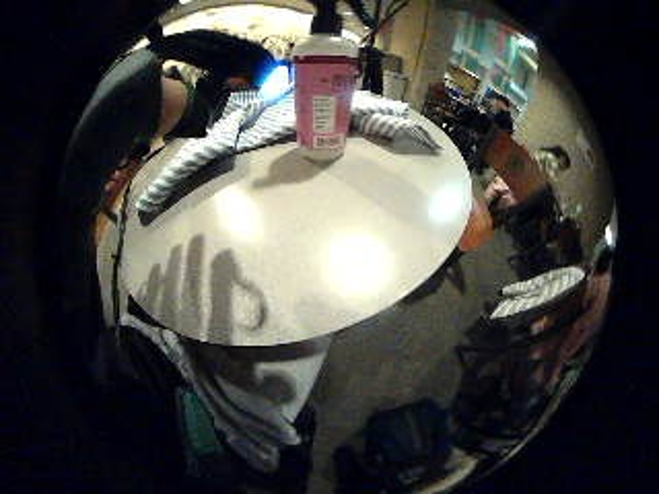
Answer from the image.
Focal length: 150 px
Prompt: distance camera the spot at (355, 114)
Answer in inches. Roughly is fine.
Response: 7 inches.

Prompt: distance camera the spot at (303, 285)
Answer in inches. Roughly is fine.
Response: 4 inches.

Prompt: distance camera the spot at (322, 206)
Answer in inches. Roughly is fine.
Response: 5 inches.

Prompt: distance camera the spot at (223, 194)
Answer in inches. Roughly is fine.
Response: 5 inches.

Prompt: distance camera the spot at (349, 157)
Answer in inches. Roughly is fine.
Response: 6 inches.

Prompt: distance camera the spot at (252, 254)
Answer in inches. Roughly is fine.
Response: 4 inches.

